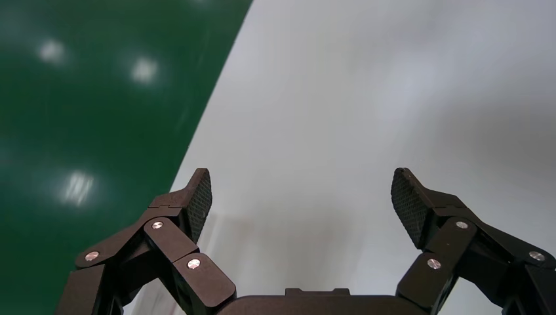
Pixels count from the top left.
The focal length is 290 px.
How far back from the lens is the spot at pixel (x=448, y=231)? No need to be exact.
about 10 cm
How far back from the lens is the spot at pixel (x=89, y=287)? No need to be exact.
about 8 cm
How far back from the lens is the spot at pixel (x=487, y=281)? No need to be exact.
about 10 cm
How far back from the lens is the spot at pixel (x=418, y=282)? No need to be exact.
about 8 cm
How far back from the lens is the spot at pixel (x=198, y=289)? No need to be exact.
about 8 cm
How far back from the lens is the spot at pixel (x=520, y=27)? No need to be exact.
about 48 cm
